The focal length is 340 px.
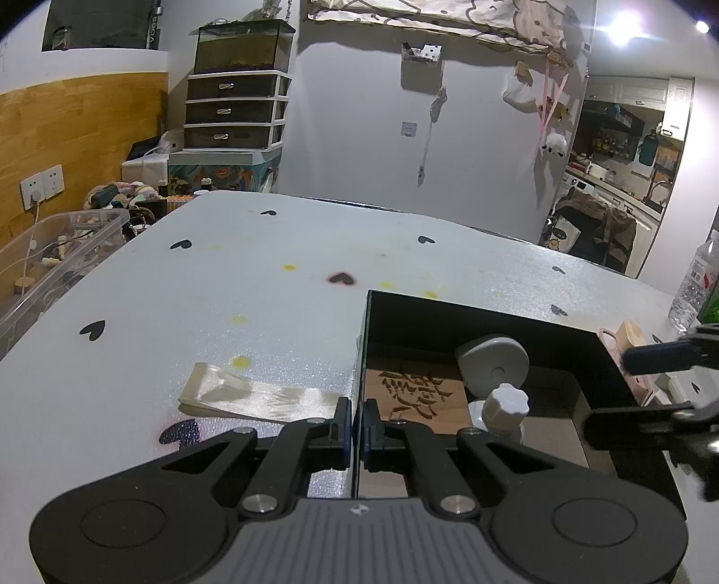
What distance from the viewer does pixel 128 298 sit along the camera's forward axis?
28.1cm

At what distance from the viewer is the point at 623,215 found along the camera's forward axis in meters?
1.031

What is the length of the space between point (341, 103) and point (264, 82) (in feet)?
1.046

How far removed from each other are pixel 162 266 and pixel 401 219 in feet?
1.263

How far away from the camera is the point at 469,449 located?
83mm

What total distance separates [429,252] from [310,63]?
39.92 inches

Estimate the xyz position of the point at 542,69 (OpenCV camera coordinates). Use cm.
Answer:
(68.0, -96.2, 82.8)

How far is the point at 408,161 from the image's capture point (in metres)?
1.144

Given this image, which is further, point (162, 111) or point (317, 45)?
point (162, 111)

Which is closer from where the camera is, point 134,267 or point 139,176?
point 134,267

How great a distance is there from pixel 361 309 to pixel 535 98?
4.017 feet

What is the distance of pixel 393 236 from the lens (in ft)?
1.586

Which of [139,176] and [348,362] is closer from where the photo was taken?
[348,362]

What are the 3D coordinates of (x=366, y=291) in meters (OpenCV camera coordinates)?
(0.007, -0.038, 0.350)

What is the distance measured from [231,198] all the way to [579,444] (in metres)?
0.611

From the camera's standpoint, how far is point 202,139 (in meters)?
0.910

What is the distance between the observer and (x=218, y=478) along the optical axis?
6.6 centimetres

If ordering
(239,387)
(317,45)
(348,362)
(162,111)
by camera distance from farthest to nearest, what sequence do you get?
1. (162,111)
2. (317,45)
3. (348,362)
4. (239,387)

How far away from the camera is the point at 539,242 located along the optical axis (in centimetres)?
125.5

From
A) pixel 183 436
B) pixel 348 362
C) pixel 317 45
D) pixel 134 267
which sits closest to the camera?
pixel 183 436

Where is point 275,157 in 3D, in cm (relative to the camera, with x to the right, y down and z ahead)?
(-30.3, -61.4, 107.4)

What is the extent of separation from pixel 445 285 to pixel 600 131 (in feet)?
11.944

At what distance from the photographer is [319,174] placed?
119.5 centimetres
